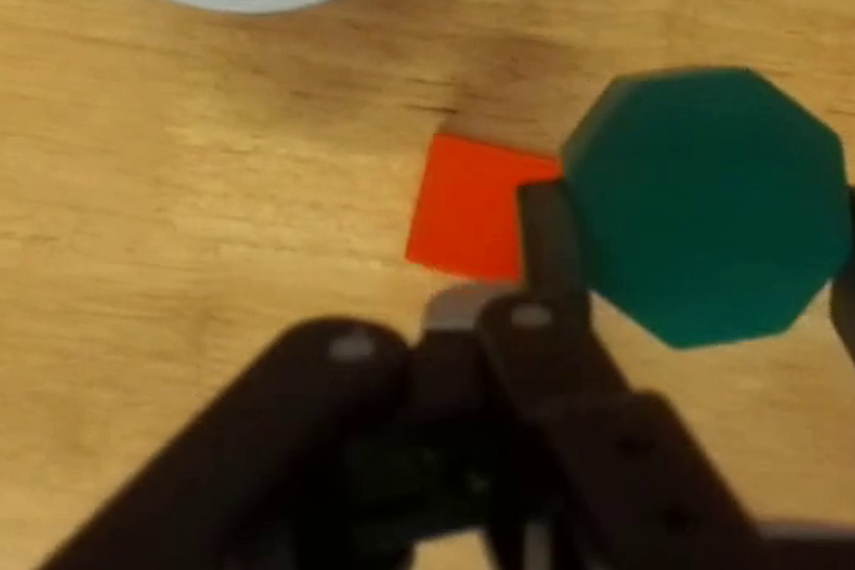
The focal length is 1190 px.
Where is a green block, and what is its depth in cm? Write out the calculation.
Position in the image: (705, 166)
Edges: (691, 69), (725, 342)
Size in the image = √((725 − 691)² + (342 − 69)²) = 275 px
Real size ≈ 3.9 cm
Distance = focal length × real size / size in the image = 1190 × 3.9 / 275 = 16.9 cm
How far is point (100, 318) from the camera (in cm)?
28.0
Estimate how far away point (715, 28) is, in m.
0.28
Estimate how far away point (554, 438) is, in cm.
9.8
